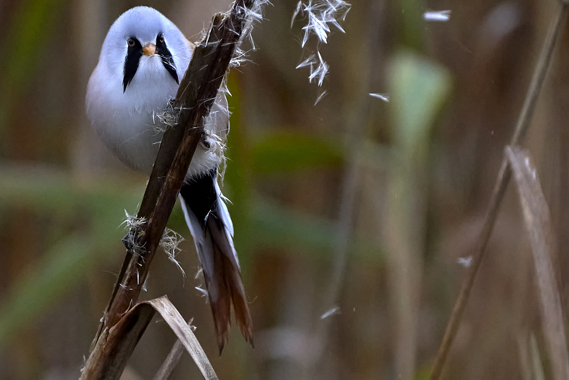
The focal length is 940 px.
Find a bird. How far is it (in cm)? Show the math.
Pixel: (139, 135)
Edge pixels: (118, 17), (251, 344)
Apparent size = sqrt((251 - 118)^2 + (344 - 17)^2) = 353 px
True size: about 12.5 cm
Depth = focal length * true size / apparent size = 940 * 12.5 / 353 = 33.3 cm
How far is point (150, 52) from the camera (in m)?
0.327
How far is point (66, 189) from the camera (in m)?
0.383
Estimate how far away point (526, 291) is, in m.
0.381
